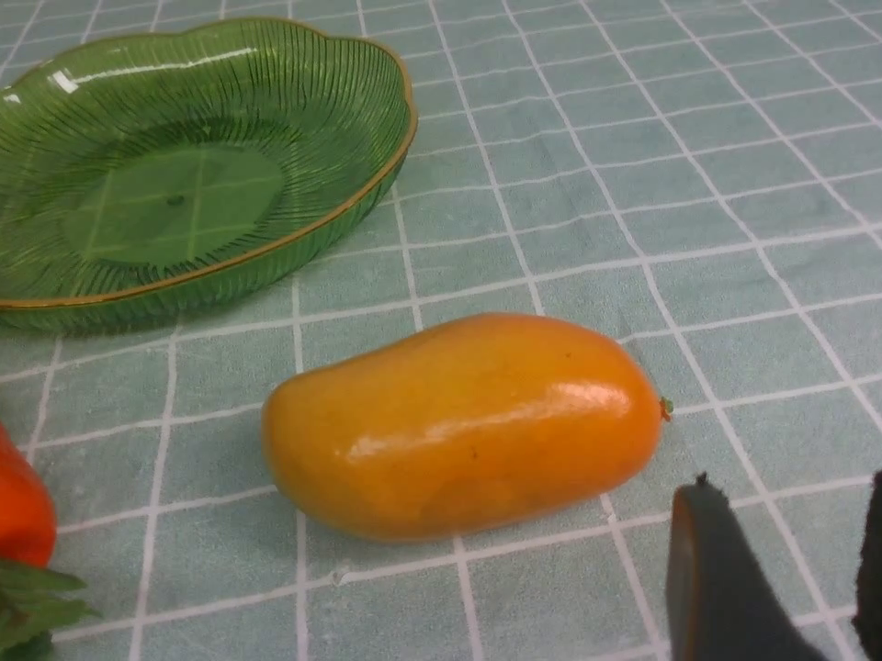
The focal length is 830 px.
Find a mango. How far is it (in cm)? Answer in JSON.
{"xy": [437, 439], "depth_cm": 22.6}
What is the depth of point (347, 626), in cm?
23.5
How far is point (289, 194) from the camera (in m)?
0.411
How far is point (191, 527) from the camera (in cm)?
26.6
